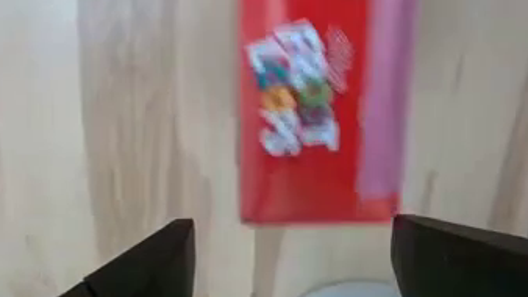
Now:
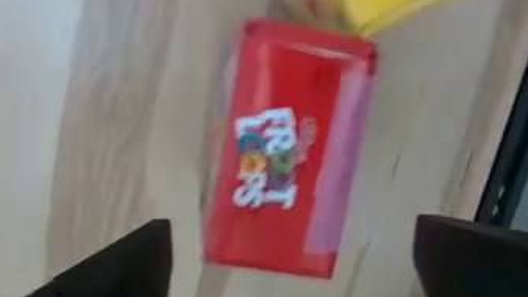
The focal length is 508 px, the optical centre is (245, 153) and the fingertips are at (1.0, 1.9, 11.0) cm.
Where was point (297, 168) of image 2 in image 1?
[335, 100]
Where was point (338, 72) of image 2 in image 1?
out of view
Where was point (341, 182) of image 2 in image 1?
[393, 104]
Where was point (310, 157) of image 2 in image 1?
[348, 82]
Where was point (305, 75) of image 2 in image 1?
out of view
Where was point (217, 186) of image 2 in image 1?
[244, 132]
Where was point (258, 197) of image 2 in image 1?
[294, 141]
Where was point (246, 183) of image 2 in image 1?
[275, 126]
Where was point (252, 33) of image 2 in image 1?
out of view
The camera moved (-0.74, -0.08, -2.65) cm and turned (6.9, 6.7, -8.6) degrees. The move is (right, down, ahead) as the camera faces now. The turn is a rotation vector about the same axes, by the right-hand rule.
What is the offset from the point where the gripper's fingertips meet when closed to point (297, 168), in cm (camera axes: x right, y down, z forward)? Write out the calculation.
Match in image 1: (335, 100)
Lens distortion: small
Without the rotation = (335, 100) rotated by (-6.9, -6.7, 8.6) degrees = (277, 171)
Disparity in x = 277 − 297 = -20 px
Pixels from centre = 277 − 245 = 32 px
Depth = (focal length × move right − pixels from centre × move ahead) ÷ disparity = (508 × (-0.74) − 32 × (-2.65)) ÷ (-20) = (-375.92 − (-84.8)) ÷ (-20) = -291.12 ÷ (-20) = 14.6 cm
Right of the camera = (x − centre x) × depth ÷ focal length = (297 − 245) × 14.6 ÷ 508 = 1.5 cm
Down from the camera = (y − centre y) × depth ÷ focal length = (168 − 153) × 14.6 ÷ 508 = 0.4 cm
From the fingertips = (right, down, depth) − fingertips = (1.5, 0.4, 14.6) − (1.0, 1.9, 11.0) = (0.5, -1.5, 3.6) cm
If I closed now, would that point be between the fingertips? no
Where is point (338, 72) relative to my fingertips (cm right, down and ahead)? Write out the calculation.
Match in image 1: out of view, so can't triangulate
Depth by eye ≈ 14.2 cm
Right of the camera = (x − centre x) × depth ÷ focal length = (338 − 245) × 14.2 ÷ 508 = 2.6 cm
Down from the camera = (y − centre y) × depth ÷ focal length = (72 − 153) × 14.2 ÷ 508 = -2.3 cm
From the fingertips = (right, down, depth) − fingertips = (2.6, -2.3, 14.2) − (1.0, 1.9, 11.0) = (1.6, -4.2, 3.2) cm
If I closed now, would that point be between the fingertips? no
